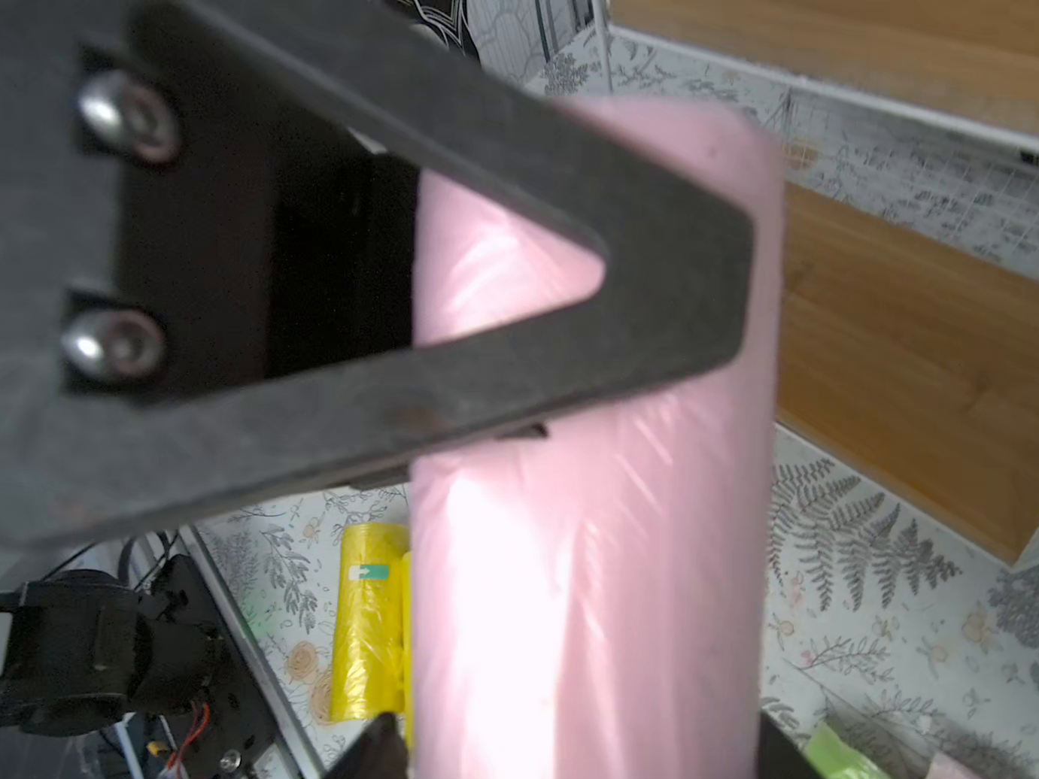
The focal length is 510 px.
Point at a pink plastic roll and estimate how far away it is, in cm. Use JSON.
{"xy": [589, 537], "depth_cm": 5.9}
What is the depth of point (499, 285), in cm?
5.9
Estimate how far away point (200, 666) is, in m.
0.40
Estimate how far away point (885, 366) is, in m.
0.38
